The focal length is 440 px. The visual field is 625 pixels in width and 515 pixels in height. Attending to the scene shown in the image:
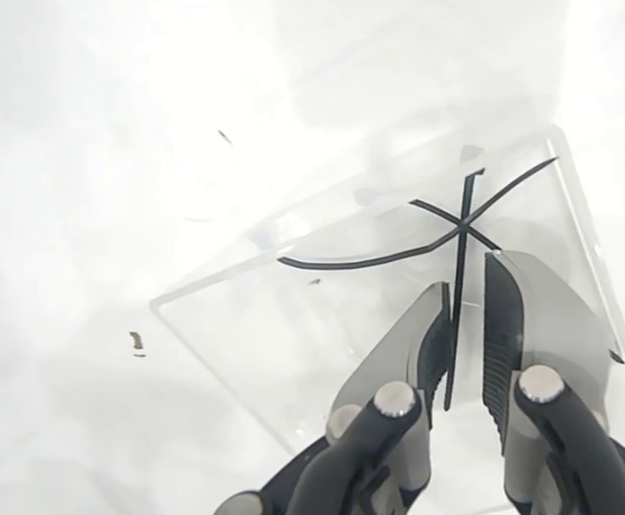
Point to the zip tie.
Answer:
(459, 228)

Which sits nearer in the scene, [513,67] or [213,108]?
[513,67]

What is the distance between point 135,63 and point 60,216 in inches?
2.33

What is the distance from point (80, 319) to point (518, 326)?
161 mm

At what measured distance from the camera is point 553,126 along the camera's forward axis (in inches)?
3.86

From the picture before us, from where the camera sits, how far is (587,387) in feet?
0.242

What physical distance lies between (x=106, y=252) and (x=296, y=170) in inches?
2.91

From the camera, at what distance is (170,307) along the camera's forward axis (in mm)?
176

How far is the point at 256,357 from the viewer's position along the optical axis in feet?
0.574

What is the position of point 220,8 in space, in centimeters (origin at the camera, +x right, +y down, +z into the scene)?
(-1.8, -5.8, 12.0)

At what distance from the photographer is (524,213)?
111 millimetres

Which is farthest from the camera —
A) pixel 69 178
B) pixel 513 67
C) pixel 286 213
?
pixel 69 178

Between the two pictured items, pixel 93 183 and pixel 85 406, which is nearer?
pixel 93 183

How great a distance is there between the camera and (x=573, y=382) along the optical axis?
0.246 feet

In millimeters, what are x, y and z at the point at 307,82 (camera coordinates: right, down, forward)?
(1, -44, 120)

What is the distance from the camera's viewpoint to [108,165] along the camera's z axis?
155 millimetres

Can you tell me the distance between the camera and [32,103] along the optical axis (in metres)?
0.153

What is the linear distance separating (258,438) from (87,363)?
0.069m
